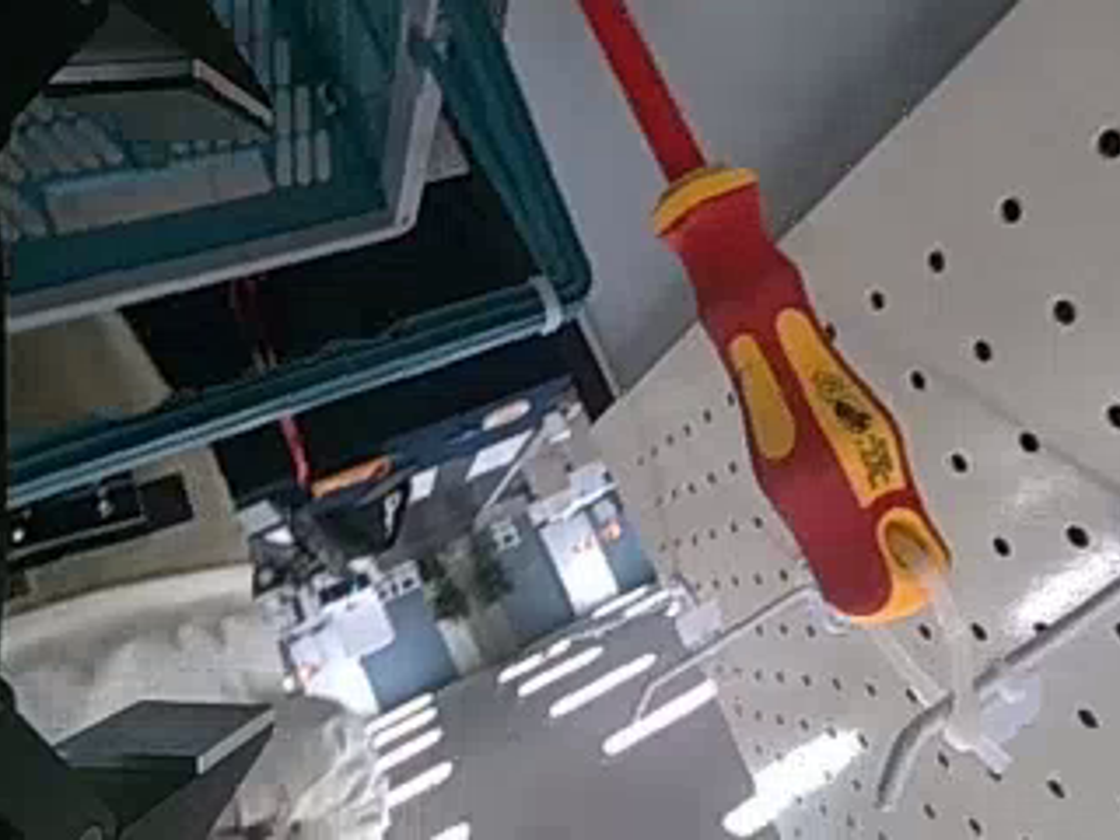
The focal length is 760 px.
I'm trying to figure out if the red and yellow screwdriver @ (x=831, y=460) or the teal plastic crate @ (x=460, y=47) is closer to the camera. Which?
red and yellow screwdriver

